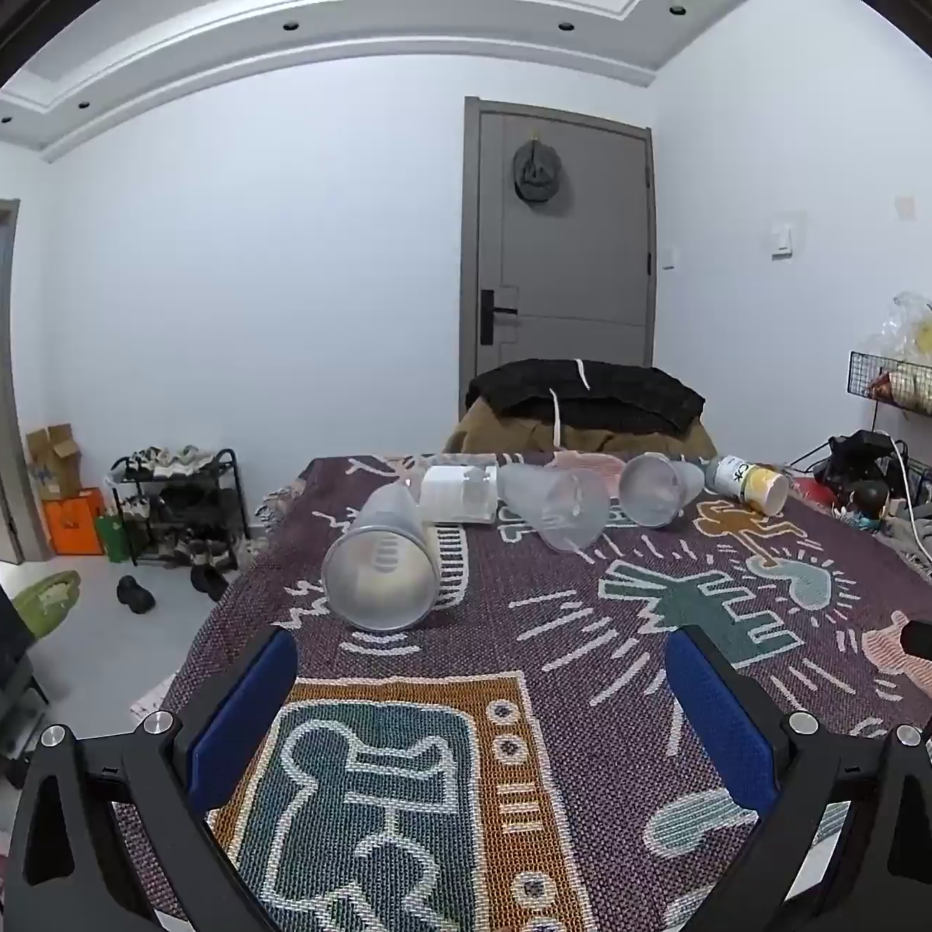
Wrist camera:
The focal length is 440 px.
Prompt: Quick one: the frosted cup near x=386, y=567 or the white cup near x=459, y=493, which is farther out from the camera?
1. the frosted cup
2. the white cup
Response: 2

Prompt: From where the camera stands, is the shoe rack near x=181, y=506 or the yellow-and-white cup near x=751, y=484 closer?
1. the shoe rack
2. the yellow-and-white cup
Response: 2

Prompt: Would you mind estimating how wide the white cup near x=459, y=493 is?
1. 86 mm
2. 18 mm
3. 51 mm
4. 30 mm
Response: 1

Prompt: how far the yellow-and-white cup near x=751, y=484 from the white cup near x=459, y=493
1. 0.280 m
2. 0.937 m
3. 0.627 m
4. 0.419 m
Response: 4

